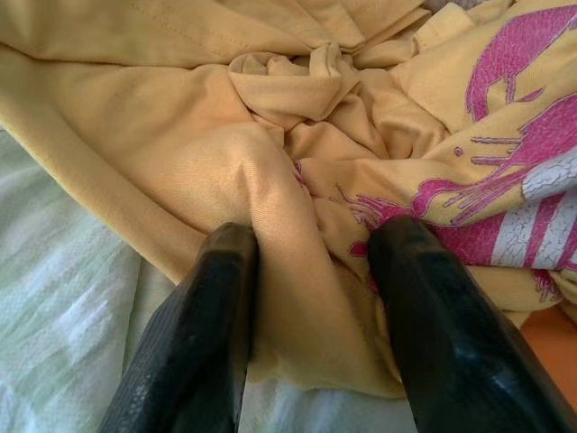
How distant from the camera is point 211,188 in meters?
0.09

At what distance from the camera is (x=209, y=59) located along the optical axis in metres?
0.13

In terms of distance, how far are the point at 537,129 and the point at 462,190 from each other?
0.071ft

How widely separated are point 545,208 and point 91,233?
117 millimetres

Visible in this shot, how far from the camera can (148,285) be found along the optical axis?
0.10m

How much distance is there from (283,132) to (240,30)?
5.1cm

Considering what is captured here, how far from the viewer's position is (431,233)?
8.5 cm

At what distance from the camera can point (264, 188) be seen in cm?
8.8

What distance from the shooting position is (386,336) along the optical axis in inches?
3.40

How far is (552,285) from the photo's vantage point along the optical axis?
0.09 metres

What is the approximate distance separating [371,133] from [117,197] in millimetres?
82

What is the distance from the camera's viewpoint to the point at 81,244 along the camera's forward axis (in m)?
0.10

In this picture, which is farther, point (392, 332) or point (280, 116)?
point (280, 116)

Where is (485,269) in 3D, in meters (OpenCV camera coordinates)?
(0.049, 0.014, 0.091)

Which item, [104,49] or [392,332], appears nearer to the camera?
[392,332]

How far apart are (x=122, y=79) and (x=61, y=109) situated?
0.02 m

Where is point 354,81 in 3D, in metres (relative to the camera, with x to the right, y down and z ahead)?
(0.023, -0.047, 0.129)

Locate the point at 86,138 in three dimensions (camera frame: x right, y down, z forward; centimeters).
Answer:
(-5.8, -2.1, 10.3)

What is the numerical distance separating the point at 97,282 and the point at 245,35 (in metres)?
0.10

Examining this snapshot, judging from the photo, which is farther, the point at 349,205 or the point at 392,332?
the point at 349,205

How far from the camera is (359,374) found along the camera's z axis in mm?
86
